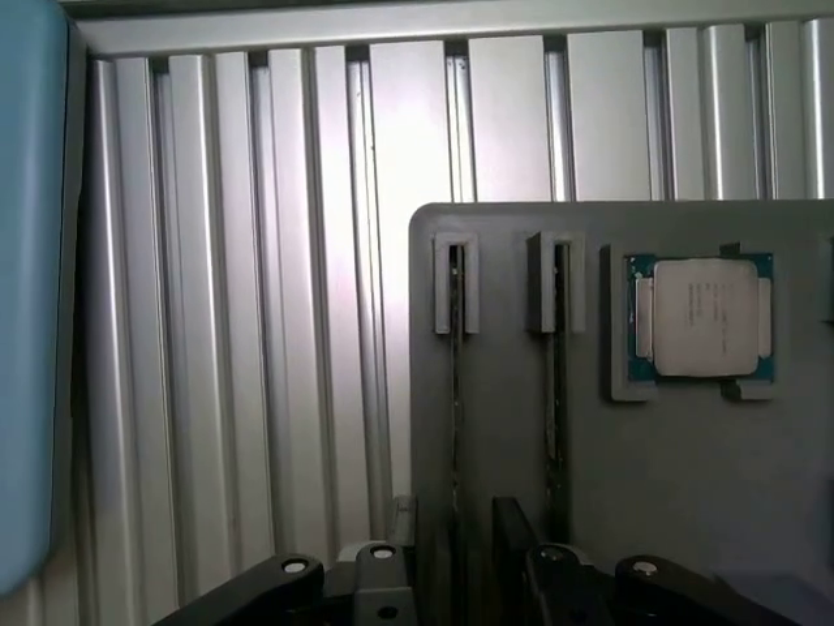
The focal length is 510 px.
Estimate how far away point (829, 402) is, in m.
0.196
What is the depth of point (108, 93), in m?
0.206
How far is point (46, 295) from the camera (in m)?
0.175
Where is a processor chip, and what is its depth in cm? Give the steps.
Location: (703, 317)
Edge pixels: (630, 316), (770, 316)
Apparent span = 770 − 630 = 140 px
Actual span ≈ 5.1 cm
Distance from the camera = focal length × actual span / apparent span = 510 × 5.1 / 140 = 18.6 cm
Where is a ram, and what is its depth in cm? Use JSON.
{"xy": [454, 393], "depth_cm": 19.6}
